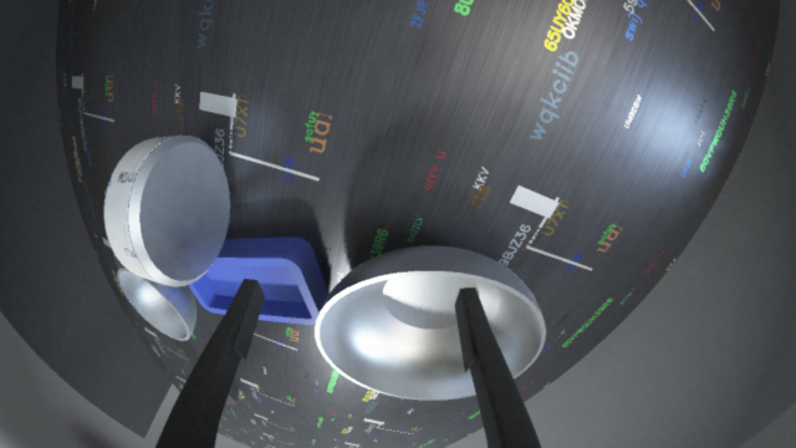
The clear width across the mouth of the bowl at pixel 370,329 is 14 cm.
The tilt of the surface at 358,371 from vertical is 5°.
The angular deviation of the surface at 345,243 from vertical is 90°.
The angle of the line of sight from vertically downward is 33°.
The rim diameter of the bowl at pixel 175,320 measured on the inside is 9 cm.
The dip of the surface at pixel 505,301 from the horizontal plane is 37°.
